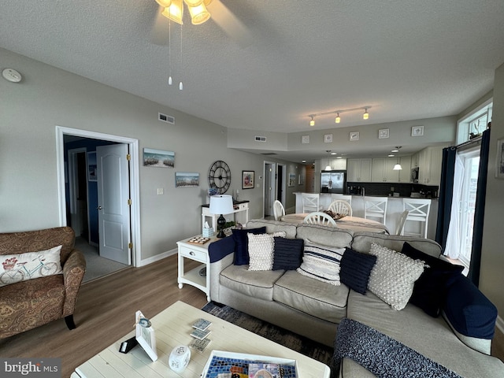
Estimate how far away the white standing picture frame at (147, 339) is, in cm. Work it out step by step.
Edges: (138, 310), (154, 361)
Real size ≈ 30.9 cm
Apparent size = √((154 − 138)² + (361 − 310)²) = 53 px
Focal length ≈ 210 px
Distance from the camera = focal length × real size / apparent size = 210 × 30.9 / 53 = 122.4 cm
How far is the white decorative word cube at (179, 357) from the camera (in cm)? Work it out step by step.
Edges: (179, 345), (179, 373)
Real size ≈ 14.9 cm
Apparent size = 373 − 345 = 28 px
Distance from the camera = focal length × real size / apparent size = 210 × 14.9 / 28 = 111.8 cm
